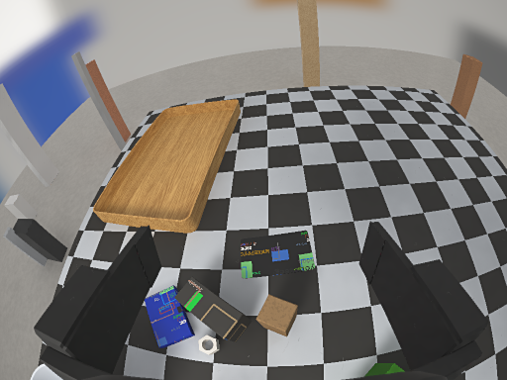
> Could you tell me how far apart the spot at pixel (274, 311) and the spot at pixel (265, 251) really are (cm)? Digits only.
10.5
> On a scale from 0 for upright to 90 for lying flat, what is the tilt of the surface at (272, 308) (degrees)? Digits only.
90
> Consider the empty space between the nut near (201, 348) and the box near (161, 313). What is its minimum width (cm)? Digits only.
1.0
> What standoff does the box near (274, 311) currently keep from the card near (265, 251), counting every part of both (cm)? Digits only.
3.9
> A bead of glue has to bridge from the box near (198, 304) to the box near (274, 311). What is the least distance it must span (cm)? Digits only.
1.5
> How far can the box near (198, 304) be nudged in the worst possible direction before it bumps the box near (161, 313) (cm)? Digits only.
0.9
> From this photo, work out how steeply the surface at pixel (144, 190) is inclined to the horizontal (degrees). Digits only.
0
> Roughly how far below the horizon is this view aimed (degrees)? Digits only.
48
